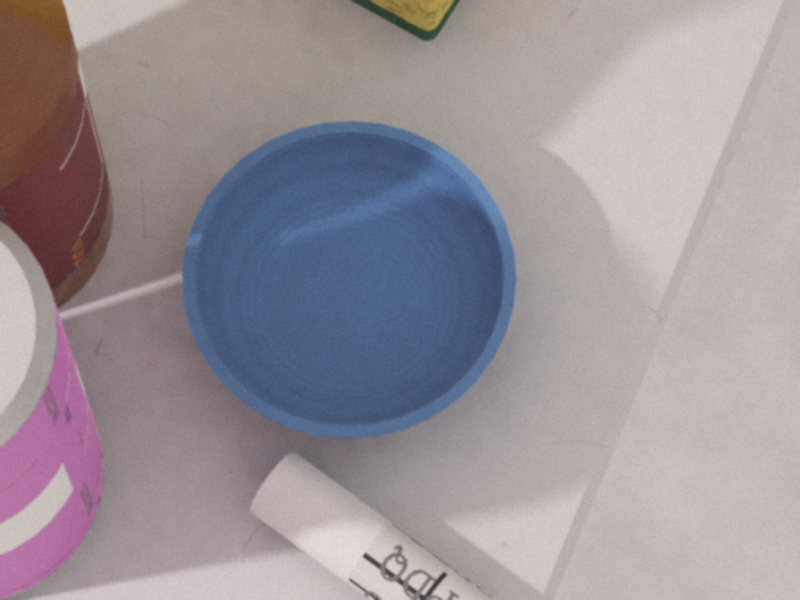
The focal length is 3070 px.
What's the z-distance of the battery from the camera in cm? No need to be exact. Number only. 75
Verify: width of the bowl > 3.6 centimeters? Yes.
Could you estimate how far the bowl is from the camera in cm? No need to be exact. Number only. 78
